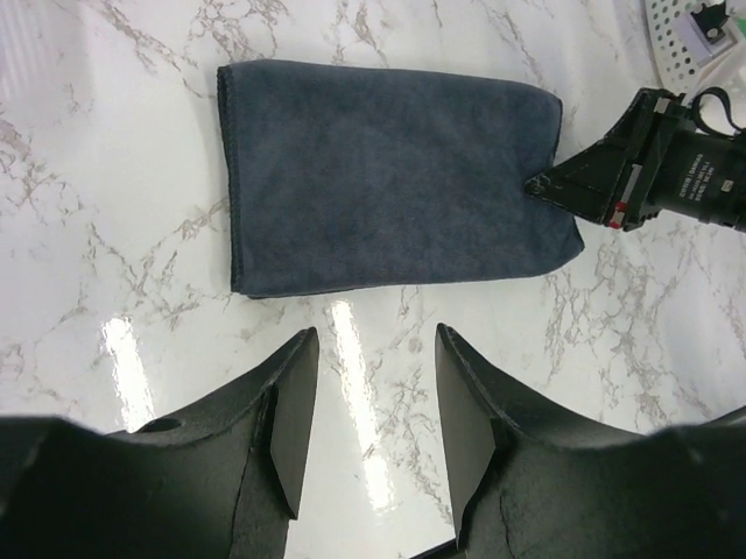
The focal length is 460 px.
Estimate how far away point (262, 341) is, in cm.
33.1
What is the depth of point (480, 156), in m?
0.39
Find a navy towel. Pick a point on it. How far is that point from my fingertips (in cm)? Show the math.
Where the fingertips would meet: pixel (374, 338), depth ≈ 14.9 cm
Navy towel: pixel (374, 177), depth ≈ 35.2 cm
Ahead = object depth - fingertip depth = 35.2 - 14.9 = 20.3 cm
Right of the fingertips ≈ -0.2 cm
Down from the fingertips ≈ -9.8 cm
Straight-line distance = √(ahead² + right² + down²) = √(20.3² + (-0.2)² + (-9.8)²) = 22.5 cm
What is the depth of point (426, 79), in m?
0.37
